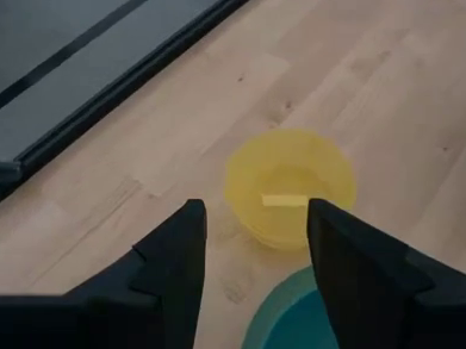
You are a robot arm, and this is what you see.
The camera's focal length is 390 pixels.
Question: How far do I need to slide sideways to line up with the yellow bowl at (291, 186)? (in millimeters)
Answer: Right by 57 mm.

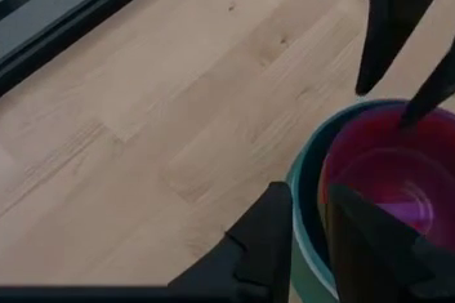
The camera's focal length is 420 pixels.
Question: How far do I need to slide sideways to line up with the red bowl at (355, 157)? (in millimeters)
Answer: Right by 45 mm.

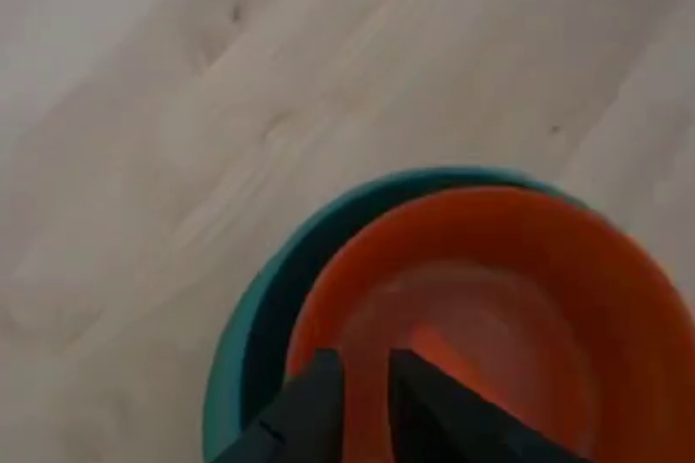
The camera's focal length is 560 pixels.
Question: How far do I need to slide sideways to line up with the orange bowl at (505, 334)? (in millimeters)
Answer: Right by 52 mm.

